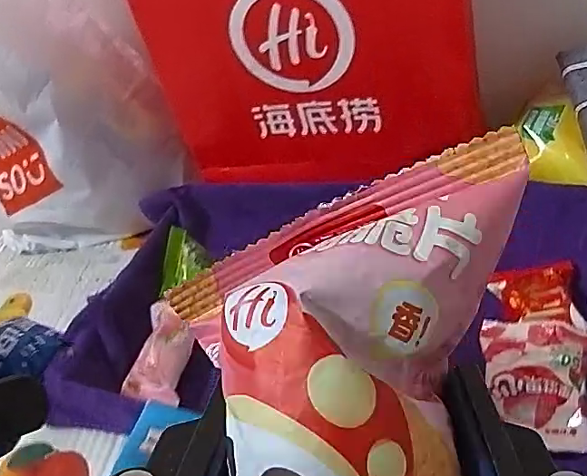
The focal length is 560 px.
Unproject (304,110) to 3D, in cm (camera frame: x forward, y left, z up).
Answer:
(38.8, -0.7, 9.0)

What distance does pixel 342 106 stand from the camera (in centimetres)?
37.6

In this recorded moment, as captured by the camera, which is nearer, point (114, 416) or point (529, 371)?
point (529, 371)

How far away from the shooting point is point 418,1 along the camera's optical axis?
311mm

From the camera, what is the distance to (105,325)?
0.366 meters

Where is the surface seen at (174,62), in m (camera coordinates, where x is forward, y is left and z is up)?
(0.387, 0.088, 0.127)

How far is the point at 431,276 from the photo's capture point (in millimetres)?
89

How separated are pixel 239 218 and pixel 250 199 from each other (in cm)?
1.8

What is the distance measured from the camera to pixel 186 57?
1.252 ft

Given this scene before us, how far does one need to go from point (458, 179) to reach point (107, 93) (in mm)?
389

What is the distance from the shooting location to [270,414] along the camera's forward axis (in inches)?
3.08

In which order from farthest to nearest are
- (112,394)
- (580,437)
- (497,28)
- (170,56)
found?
(497,28), (170,56), (112,394), (580,437)

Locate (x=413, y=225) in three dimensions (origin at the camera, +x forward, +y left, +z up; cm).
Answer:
(9.1, -2.0, 0.2)

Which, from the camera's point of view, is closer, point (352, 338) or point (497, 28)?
point (352, 338)

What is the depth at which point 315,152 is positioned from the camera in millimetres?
412

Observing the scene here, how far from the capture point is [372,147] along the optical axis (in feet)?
1.288

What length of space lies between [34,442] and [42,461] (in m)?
0.020

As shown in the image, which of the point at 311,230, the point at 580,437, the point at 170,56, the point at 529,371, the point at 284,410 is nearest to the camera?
the point at 284,410

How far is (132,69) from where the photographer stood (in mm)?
450

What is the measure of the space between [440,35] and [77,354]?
0.312 m

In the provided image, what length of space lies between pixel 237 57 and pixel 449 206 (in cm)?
31.0

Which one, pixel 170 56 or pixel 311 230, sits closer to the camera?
pixel 311 230

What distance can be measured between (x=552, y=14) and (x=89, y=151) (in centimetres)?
39.2
